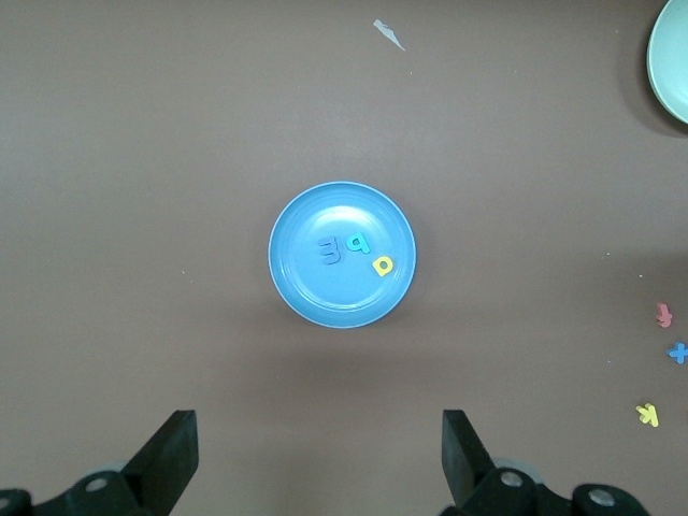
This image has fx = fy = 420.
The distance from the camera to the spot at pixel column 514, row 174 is 0.561 m.
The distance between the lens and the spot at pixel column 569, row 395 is 0.593 m.
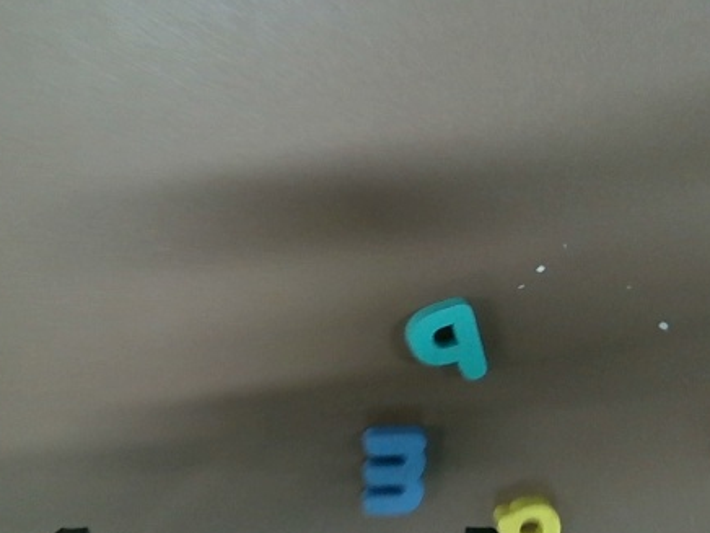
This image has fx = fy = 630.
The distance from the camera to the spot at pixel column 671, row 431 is 0.262 m.
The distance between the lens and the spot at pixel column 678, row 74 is 0.227 m.
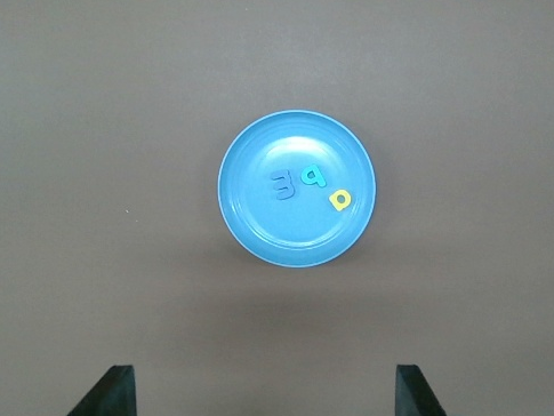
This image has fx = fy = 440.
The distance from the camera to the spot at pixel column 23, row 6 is 0.570 m.
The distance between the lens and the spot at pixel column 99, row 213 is 0.599 m.
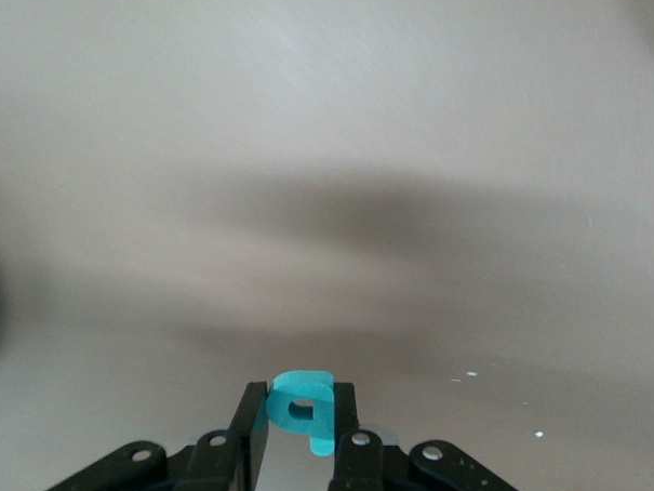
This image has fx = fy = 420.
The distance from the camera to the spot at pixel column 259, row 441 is 0.145 m.
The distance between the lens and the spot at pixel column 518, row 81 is 0.190 m.
